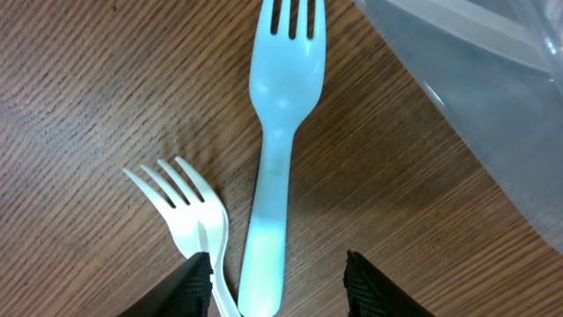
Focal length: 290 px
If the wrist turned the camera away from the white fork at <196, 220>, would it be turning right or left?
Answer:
right
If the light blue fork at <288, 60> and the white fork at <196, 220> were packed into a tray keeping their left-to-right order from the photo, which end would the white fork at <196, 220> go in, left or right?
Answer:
left
